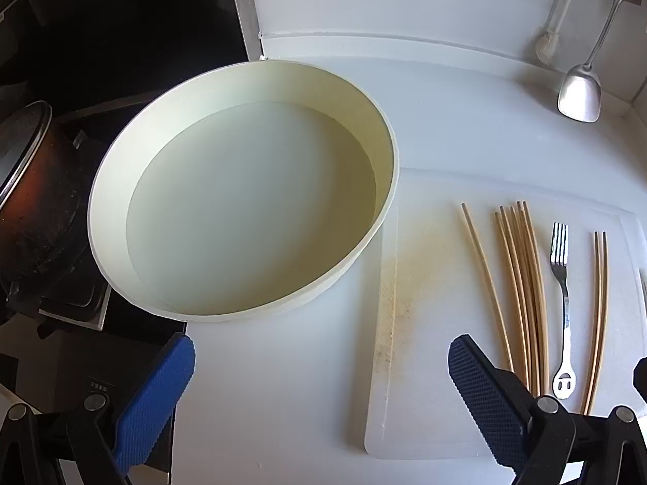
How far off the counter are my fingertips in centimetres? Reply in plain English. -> The fingertips are 13.4 centimeters off the counter.
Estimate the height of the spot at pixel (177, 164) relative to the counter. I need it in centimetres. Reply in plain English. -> Relative to the counter, the height of the spot at pixel (177, 164) is 2.6 centimeters.
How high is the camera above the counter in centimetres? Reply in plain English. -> The lens's height over the counter is 26.7 centimeters.
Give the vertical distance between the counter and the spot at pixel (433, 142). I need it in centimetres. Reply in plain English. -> Relative to the counter, the height of the spot at pixel (433, 142) is 0.0 centimeters.
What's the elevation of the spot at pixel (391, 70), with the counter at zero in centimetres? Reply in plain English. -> Measured up from the counter, the spot at pixel (391, 70) is at 0.0 centimeters.
